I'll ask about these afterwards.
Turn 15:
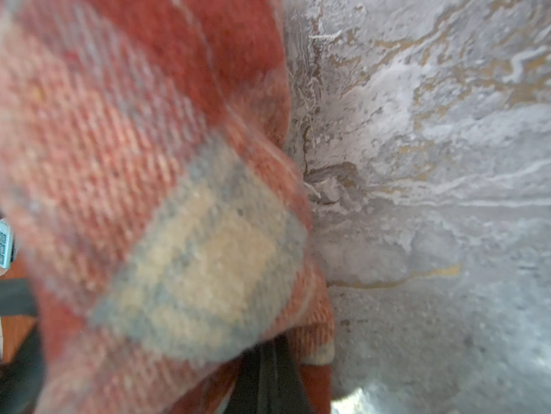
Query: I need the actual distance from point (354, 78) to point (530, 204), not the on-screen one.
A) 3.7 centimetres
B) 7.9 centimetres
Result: B
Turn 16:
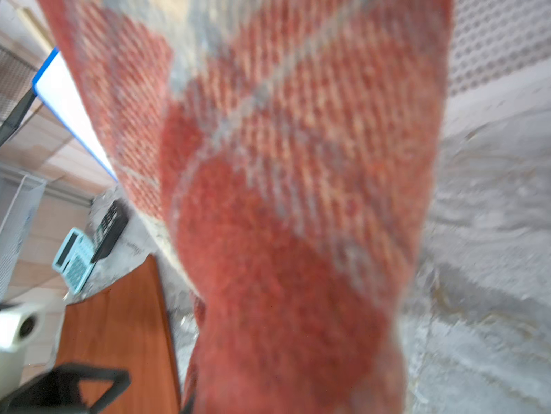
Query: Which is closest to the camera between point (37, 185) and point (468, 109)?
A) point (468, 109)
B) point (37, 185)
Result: A
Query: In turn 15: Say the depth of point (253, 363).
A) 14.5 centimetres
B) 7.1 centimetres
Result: B
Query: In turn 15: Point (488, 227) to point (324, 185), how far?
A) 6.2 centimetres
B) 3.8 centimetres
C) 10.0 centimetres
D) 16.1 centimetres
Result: A
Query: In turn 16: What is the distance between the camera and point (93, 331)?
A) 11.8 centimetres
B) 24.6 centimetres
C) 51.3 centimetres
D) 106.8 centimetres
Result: C
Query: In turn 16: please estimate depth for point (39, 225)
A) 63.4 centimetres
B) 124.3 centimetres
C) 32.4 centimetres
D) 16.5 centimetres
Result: A
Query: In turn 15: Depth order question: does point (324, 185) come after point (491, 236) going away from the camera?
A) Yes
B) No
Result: A
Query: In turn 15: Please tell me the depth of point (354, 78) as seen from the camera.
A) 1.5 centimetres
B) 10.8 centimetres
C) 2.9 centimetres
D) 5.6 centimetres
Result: B
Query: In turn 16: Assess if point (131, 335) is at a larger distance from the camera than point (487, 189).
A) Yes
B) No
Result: A
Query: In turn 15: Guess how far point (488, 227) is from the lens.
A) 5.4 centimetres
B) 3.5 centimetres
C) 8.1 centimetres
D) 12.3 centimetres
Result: C
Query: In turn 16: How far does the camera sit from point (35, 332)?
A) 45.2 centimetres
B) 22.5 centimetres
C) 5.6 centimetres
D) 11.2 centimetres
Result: B
